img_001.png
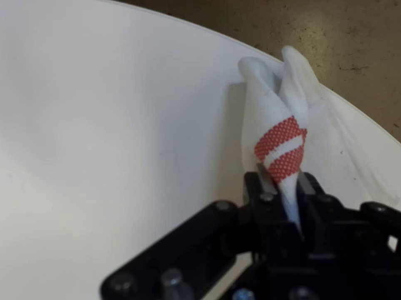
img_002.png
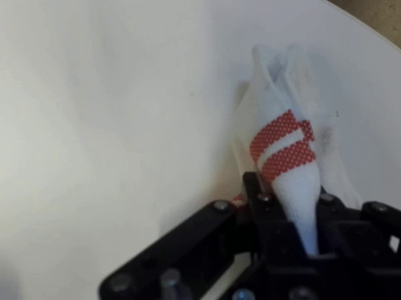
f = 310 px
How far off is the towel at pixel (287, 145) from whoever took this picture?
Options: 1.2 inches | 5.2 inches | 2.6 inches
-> 5.2 inches
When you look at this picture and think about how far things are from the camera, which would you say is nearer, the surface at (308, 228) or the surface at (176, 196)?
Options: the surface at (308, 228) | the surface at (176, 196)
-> the surface at (308, 228)
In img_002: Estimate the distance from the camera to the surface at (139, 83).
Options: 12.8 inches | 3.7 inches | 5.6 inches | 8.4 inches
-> 8.4 inches
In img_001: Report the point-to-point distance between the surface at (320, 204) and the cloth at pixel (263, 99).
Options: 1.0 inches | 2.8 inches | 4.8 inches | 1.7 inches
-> 2.8 inches
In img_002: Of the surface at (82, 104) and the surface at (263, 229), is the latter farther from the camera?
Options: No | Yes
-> No
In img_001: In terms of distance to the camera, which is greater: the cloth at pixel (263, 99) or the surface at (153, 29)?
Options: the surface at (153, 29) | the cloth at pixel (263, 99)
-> the surface at (153, 29)
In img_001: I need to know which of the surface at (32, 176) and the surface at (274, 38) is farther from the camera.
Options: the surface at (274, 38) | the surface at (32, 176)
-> the surface at (274, 38)
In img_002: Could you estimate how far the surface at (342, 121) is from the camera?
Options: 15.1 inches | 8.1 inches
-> 8.1 inches
